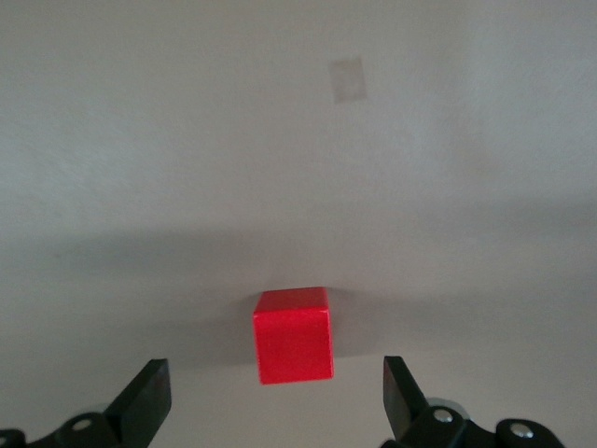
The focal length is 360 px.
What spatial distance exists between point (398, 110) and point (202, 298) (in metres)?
0.20

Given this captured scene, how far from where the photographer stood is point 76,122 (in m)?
0.26

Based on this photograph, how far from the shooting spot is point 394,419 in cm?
13.1

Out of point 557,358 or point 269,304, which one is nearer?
point 269,304

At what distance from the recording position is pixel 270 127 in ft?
0.86

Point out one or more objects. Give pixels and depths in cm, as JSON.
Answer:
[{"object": "red block", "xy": [293, 335], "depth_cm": 22.9}]

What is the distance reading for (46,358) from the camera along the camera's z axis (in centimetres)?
28.1

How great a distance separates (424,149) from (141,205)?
21.3cm

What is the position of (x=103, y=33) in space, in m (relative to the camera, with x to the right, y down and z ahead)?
(-0.141, -0.138, 0.254)

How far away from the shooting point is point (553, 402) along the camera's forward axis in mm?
284

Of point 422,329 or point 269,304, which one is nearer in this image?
point 269,304

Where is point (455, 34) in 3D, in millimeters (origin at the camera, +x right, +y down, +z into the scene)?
(109, -137, 253)

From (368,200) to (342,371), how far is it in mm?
134

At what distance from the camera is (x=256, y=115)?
260mm

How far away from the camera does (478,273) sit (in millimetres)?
273

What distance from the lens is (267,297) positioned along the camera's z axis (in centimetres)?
26.1

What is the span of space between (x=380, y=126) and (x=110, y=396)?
0.968 feet
